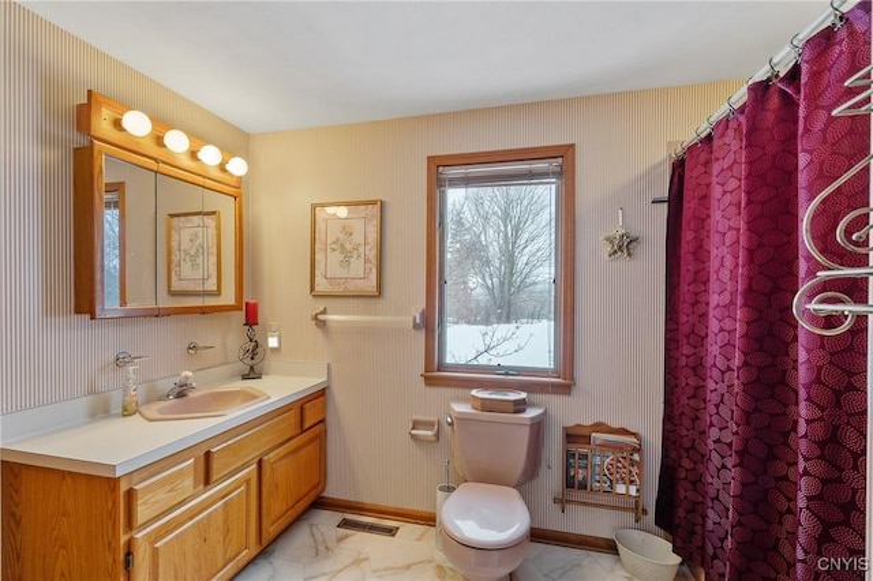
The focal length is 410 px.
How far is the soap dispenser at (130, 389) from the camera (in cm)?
179.7
